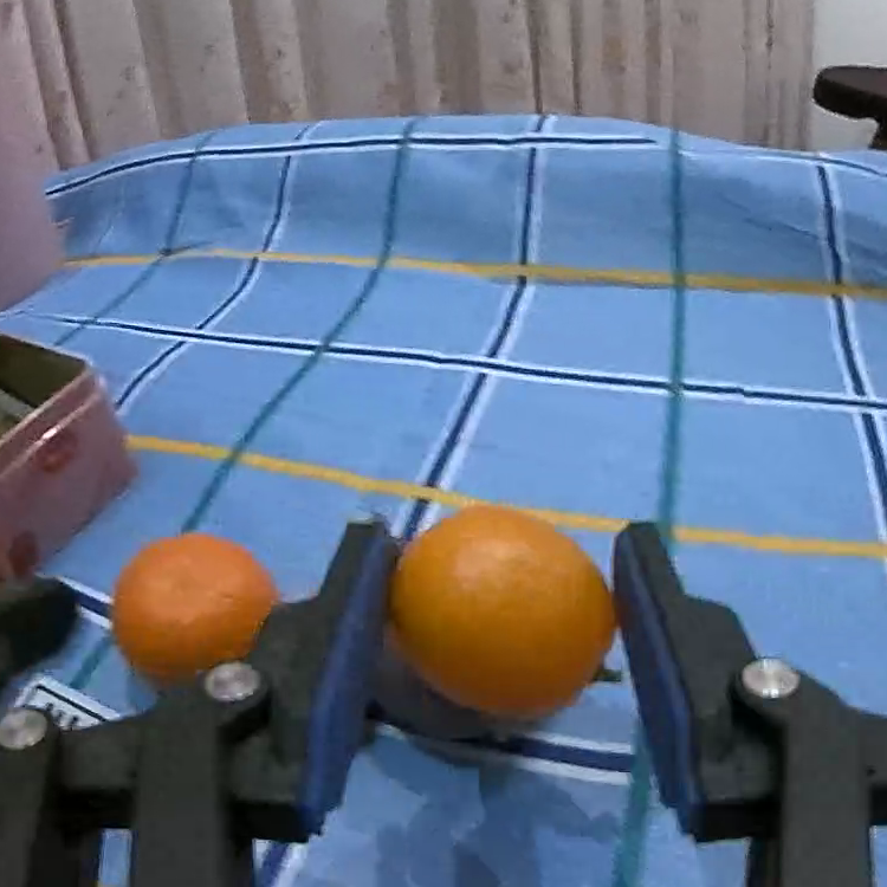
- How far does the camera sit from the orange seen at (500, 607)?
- Its depth is about 10.7 cm.
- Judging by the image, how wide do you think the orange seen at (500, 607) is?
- 3.7 cm or so.
